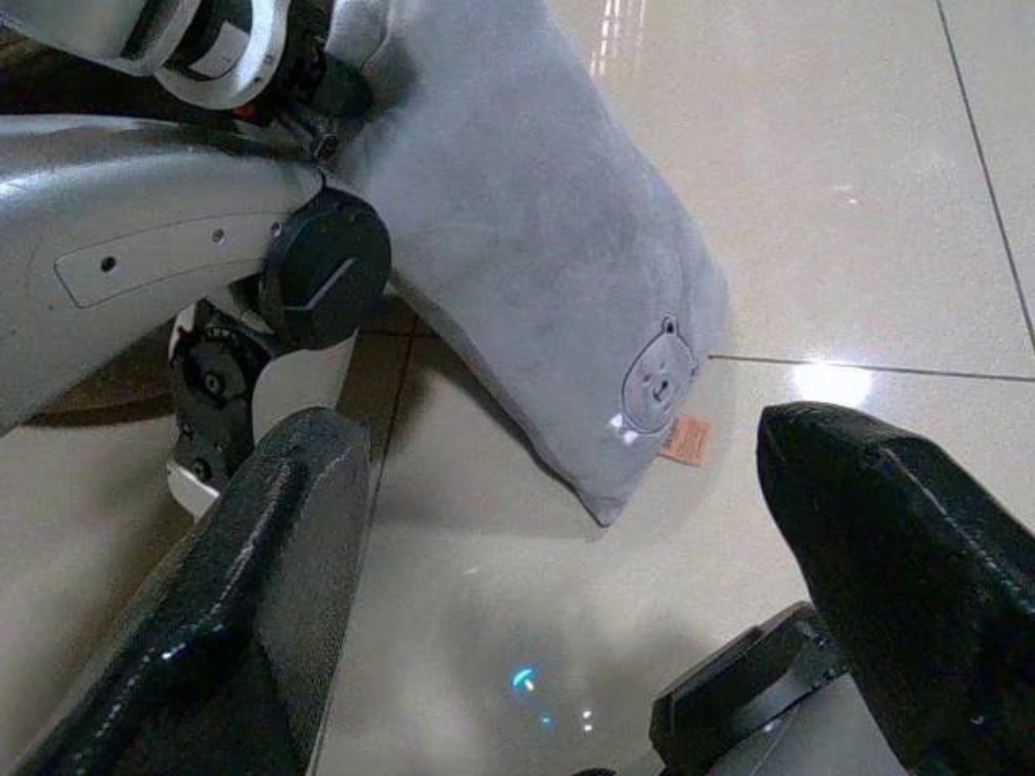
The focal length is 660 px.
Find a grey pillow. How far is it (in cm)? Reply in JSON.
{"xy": [547, 251], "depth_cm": 40.2}
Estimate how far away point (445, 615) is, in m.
0.483
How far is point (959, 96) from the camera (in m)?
0.665
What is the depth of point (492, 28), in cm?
35.1
